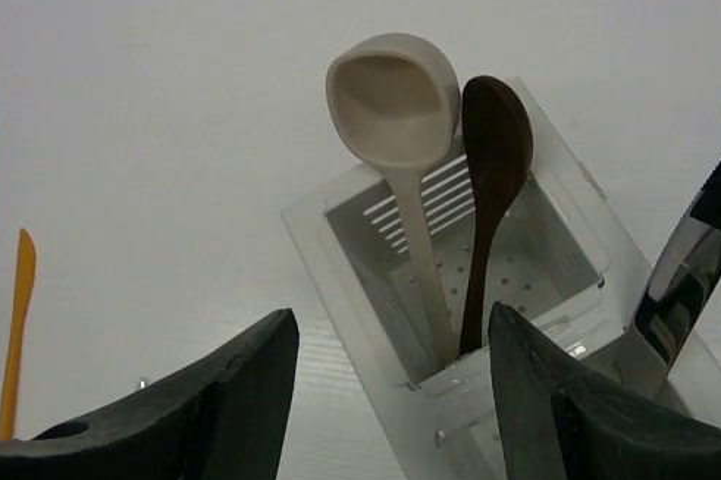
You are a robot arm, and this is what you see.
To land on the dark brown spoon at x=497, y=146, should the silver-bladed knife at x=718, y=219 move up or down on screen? up
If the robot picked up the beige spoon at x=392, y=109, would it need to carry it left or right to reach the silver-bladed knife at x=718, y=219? right
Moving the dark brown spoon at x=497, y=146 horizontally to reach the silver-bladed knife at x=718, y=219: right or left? right
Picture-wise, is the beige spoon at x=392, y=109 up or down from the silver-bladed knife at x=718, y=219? up
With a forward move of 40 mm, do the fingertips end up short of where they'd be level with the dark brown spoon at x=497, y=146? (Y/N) Y
